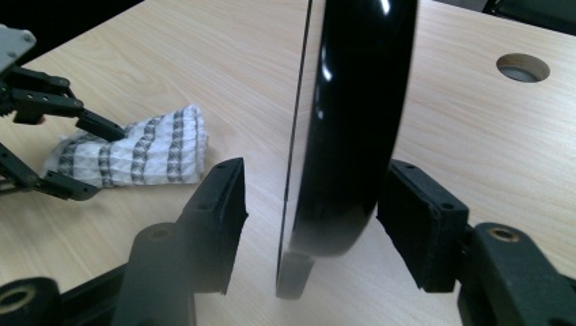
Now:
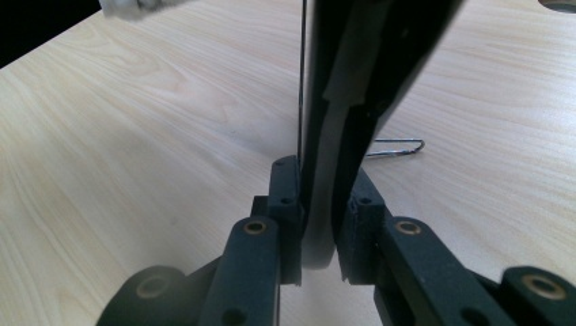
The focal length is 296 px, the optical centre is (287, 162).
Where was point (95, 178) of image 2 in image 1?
[108, 194]
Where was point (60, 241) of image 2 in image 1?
[77, 249]
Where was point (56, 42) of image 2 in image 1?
[65, 50]
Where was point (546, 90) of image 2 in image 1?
[490, 150]
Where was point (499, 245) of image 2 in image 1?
hidden
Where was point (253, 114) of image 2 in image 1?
[250, 146]
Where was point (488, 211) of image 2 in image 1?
hidden
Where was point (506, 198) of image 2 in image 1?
hidden
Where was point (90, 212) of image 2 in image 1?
[103, 225]
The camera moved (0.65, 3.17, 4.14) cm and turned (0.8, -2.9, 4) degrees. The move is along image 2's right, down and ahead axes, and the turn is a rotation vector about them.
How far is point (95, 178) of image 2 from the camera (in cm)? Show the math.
Match in image 1: (108, 194)
Lens distortion: small
Corrected for the turn = (108, 194) rotated by (-0.8, 2.9, -4) degrees = (130, 209)
Shift in x = 130 - 95 = 35 px
Pixels from centre = 130 - 287 = -157 px
Depth = (focal length * move right - pixels from centre * move ahead) / shift = (296 * 0.65 - (-157) * 4.14) / 35 = (192.4 - (-649.98)) / 35 = 842.38 / 35 = 24.1 cm
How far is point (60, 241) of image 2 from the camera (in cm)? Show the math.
Match in image 1: (77, 249)
Lens distortion: small
Corrected for the turn = (77, 249) rotated by (-0.8, 2.9, -4) degrees = (104, 264)
Shift in x = 104 - 60 = 44 px
Pixels from centre = 104 - 287 = -183 px
Depth = (focal length * move right - pixels from centre * move ahead) / shift = (296 * 0.65 - (-183) * 4.14) / 44 = (192.4 - (-757.62)) / 44 = 950.02 / 44 = 21.6 cm
